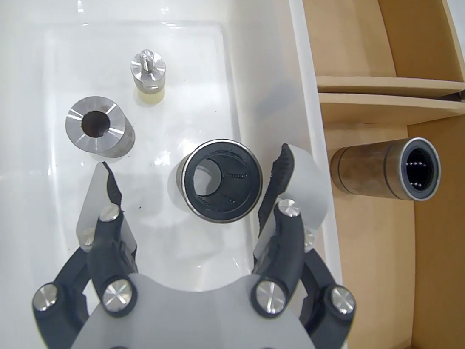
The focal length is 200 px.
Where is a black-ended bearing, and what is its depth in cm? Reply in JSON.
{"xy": [218, 186], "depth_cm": 19.4}
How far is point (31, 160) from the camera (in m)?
0.17
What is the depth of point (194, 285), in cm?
18.7
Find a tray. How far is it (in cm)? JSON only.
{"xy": [299, 67], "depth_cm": 10.9}
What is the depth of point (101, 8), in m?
0.17
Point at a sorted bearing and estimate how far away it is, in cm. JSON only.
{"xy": [389, 170], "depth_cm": 15.3}
